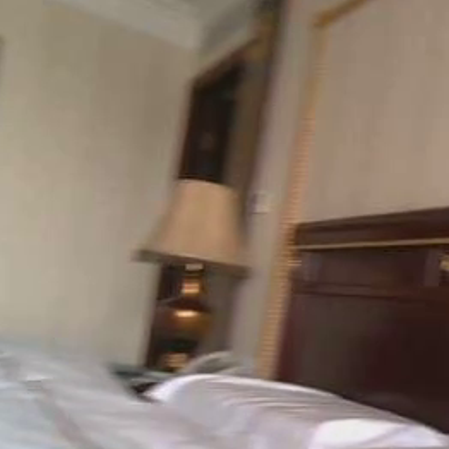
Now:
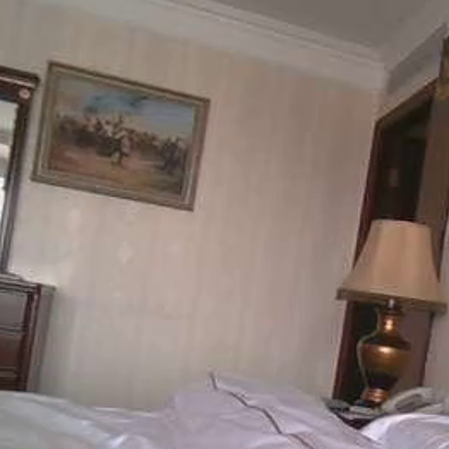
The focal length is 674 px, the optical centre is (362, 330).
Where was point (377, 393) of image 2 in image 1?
[175, 358]
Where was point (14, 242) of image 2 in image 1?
out of view
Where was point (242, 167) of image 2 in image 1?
[38, 117]
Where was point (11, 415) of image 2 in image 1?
out of view
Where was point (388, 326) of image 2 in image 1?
[187, 290]
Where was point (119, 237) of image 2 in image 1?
out of view
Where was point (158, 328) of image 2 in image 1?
out of view
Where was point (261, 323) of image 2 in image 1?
[60, 287]
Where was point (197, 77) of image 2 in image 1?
out of view
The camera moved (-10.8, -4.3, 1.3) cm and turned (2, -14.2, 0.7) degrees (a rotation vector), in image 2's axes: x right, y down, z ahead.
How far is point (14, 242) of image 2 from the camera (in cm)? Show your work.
Match in image 1: out of view, so can't triangulate
Depth by eye ≈ 325.9 cm
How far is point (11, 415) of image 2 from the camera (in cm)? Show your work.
Match in image 1: out of view, so can't triangulate
Depth by eye ≈ 131.9 cm
